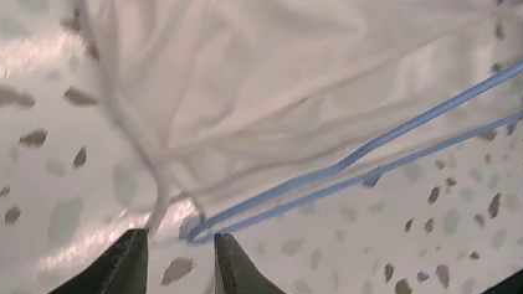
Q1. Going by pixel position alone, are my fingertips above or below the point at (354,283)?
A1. The fingertips appear above the point at (354,283) in the picture.

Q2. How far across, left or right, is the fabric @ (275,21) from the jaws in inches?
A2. Looks like 1.8 inches to the right.

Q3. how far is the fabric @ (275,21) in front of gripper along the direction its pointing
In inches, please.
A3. I'd say 5.6 inches.

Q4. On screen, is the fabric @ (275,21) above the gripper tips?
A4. Yes.

